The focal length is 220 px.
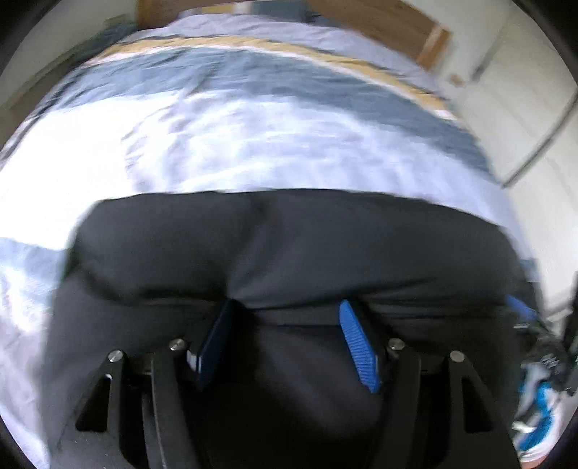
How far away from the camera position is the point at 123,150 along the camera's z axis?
200 millimetres

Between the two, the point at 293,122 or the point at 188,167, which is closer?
the point at 188,167

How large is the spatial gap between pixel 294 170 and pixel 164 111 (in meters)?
0.214

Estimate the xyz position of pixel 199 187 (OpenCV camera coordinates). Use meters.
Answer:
(-0.087, -0.055, 0.204)

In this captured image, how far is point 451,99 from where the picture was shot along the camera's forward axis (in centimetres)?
106.9

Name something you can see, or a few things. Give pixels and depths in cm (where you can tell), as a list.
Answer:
- striped duvet (253, 126): 26.7 cm
- large black padded garment (289, 252)

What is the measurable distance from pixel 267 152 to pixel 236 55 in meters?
0.390

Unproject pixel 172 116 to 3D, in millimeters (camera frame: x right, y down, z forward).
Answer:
(-159, -175, 243)

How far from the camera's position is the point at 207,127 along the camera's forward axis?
246mm

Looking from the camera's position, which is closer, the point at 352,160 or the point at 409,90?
the point at 352,160

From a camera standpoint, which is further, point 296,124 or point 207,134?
point 296,124

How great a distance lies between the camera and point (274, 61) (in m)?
0.411

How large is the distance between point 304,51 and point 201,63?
39.4 cm

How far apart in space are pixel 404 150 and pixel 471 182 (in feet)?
0.786

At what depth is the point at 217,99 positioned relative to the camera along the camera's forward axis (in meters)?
0.281

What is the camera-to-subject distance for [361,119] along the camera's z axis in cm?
35.7

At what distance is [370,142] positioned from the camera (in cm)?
32.3

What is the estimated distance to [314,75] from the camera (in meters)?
0.418
